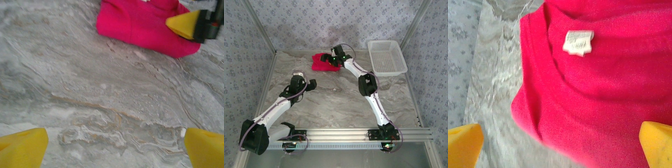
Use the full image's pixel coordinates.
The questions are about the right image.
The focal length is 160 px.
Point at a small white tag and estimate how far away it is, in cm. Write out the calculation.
Position in the image: (578, 42)
Edges: (576, 55), (579, 30)
Size in the image = √((579 − 576)² + (55 − 30)²) = 25 px
True size ≈ 2.0 cm
Distance from the camera = focal length × true size / size in the image = 160 × 2.0 / 25 = 12.8 cm
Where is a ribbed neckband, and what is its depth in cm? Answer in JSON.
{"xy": [535, 53], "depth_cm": 17.8}
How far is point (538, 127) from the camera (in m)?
0.15
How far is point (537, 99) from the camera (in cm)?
16.1
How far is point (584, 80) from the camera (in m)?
0.12
